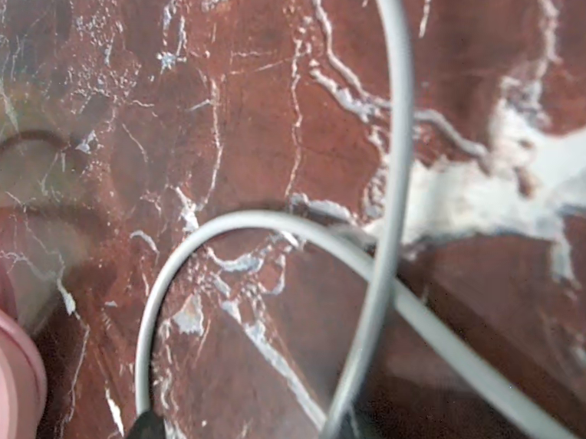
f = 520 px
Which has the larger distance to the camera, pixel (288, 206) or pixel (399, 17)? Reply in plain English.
Pixel (288, 206) is the more distant one.
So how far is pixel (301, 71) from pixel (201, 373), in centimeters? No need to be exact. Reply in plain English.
approx 8 cm
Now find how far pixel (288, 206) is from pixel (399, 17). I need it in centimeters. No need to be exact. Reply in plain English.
My estimate is 5 cm.
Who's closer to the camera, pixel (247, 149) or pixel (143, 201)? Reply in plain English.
The nearer one is pixel (247, 149).
